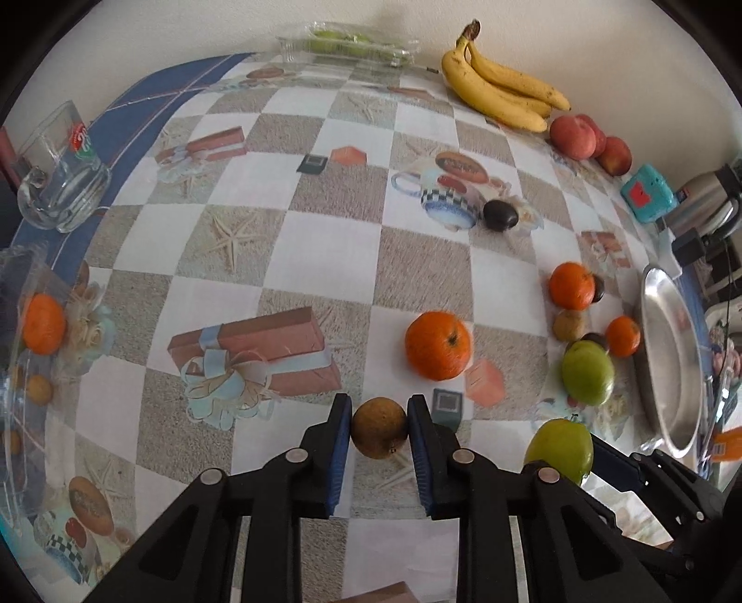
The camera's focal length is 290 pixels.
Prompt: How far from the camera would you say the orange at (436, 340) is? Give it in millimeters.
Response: ~136 millimeters.

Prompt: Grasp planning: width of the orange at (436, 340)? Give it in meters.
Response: ~0.03 meters.

